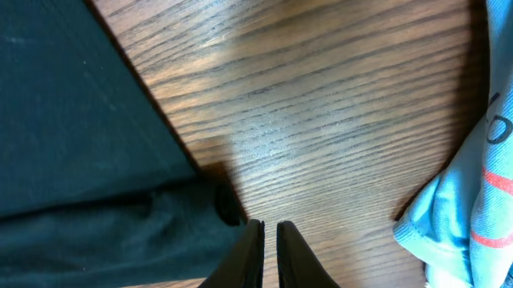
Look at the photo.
Q1. Using the black fabric at (103,228) as the anchor, say whether the cloth at (459,225) is right or left of it in the image.
A1. right

Q2. Would the gripper's fingertips be past the black fabric at (103,228) after a 0.12 m push forward? Answer yes or no.
A2. yes

Q3. Moving the gripper 0.09 m ahead, are its fingertips carried past the cloth at (459,225)? Answer yes or no.
A3. yes

